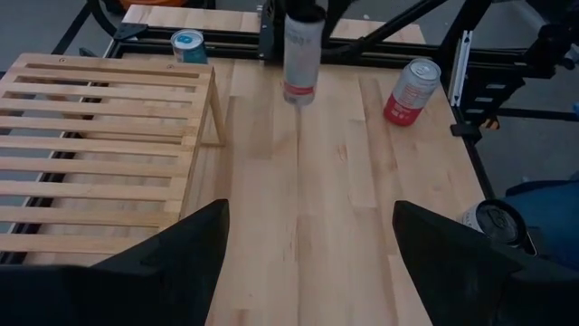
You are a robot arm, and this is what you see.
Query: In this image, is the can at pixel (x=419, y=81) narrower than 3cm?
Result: no
